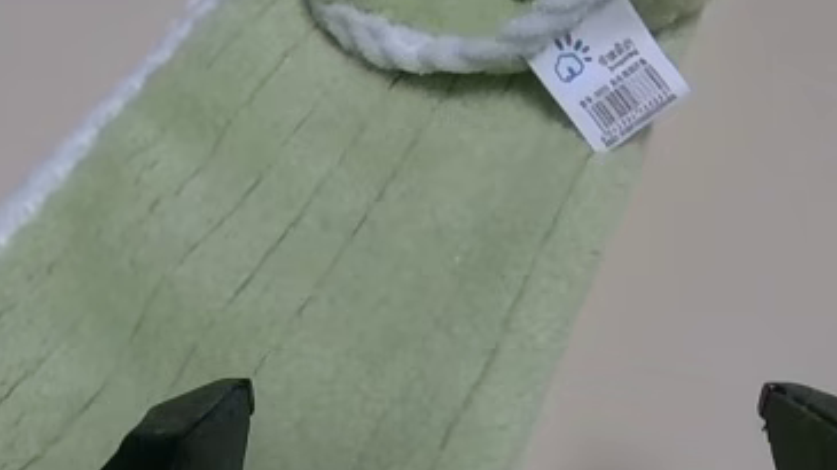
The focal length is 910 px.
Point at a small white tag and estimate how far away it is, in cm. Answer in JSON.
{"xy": [608, 72], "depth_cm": 16.2}
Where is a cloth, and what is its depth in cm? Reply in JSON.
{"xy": [317, 225], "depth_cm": 16.4}
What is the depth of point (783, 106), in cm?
22.3
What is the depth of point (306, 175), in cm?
16.8
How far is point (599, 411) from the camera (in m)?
0.178
